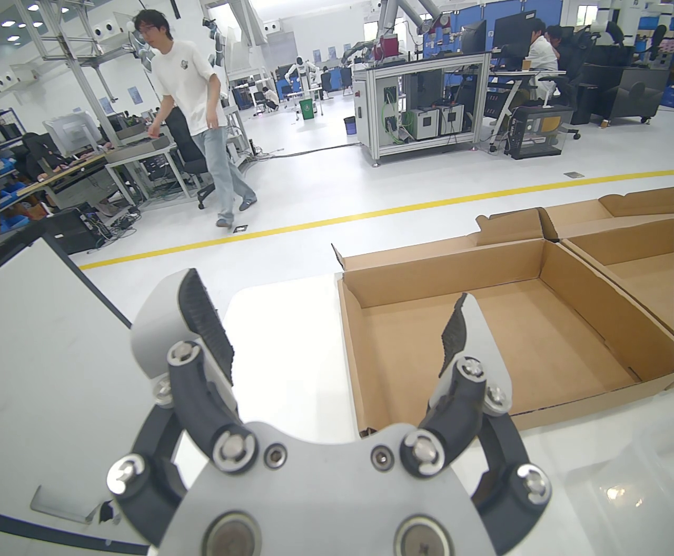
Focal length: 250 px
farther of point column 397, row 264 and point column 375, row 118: Point column 375, row 118
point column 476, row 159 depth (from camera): 2.54 metres
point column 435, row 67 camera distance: 2.40 metres
